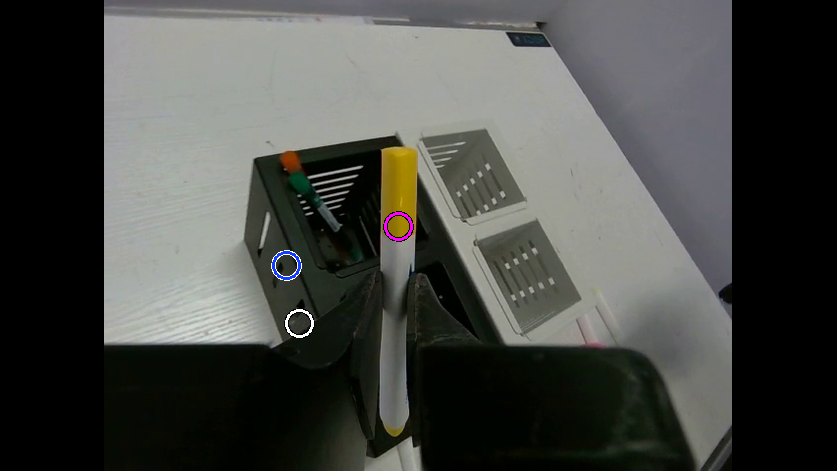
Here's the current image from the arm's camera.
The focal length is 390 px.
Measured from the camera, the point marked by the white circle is 257 mm away.
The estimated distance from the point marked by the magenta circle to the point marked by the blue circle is 133 mm.
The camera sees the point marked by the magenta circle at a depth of 135 mm.
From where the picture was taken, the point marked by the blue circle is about 243 mm away.
